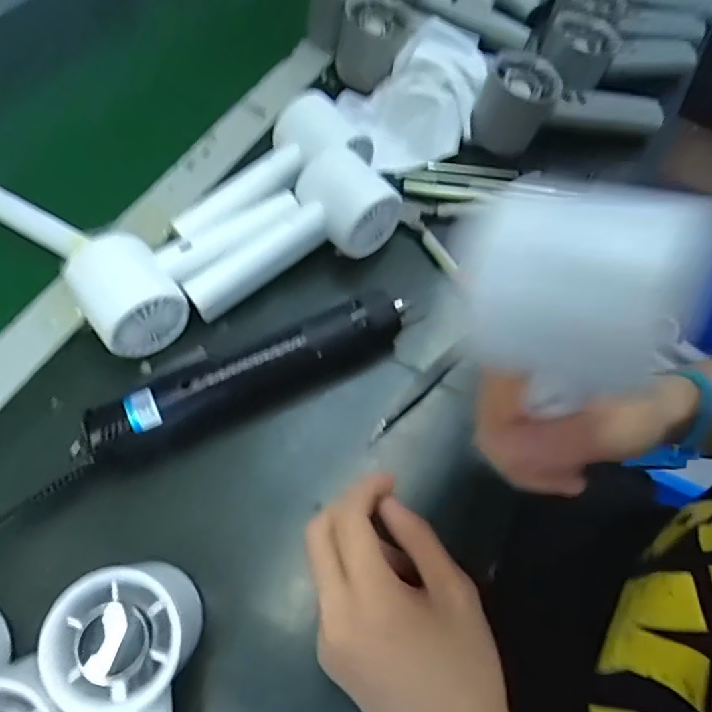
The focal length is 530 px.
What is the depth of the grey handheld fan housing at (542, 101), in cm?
42.7
